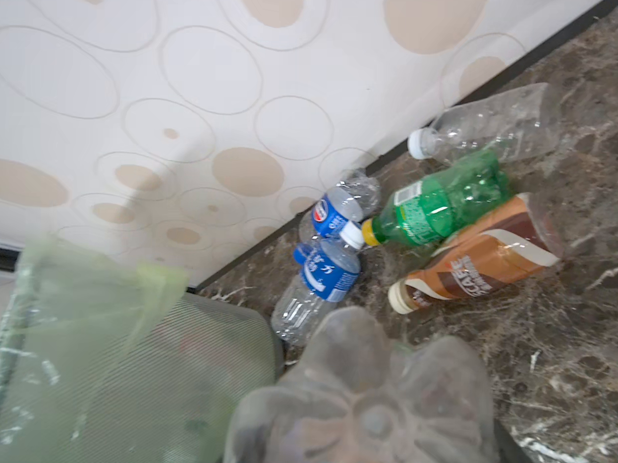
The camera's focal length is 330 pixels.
> What depth would a depth sensor at the camera report for the spot at (150, 315)? Answer in centimetres.
The camera is 39.5cm from the spot at (150, 315).
> How long would a straight line from the spot at (51, 143) to the spot at (581, 427) be? Answer in centimetres.
64.0cm or so.
> the depth at the spot at (112, 17)? Answer in centimetres.
It's 36.4cm away.
> What is the distance between the camera and the spot at (617, 27)? Answer in centimetres.
Roughly 26.0cm.
> How far from the spot at (247, 159) is the spot at (617, 27)? Answer in centimetres.
About 45.3cm apart.
> Need to know the nearer one: the spot at (401, 111) or the spot at (51, 143).
The spot at (401, 111) is in front.
> Along the viewing direction, how far away is the spot at (581, 427)? Answer in centimetres.
The spot at (581, 427) sits about 20.1cm away.
> Straight-line distance, the spot at (401, 111) to the spot at (150, 315)? Answer in centimetres.
That's roughly 37.4cm.
